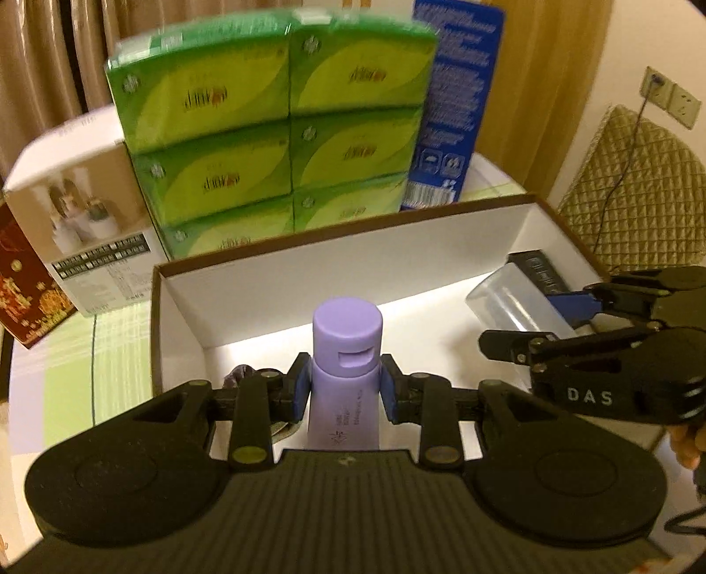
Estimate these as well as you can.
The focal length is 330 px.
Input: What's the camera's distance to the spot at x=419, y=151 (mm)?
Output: 349
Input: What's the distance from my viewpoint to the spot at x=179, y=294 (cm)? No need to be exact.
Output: 22
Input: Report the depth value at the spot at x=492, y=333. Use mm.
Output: 177
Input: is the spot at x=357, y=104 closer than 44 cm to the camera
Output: Yes.
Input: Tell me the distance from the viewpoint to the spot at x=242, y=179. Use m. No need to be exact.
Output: 0.27
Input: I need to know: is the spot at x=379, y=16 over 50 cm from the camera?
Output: No.
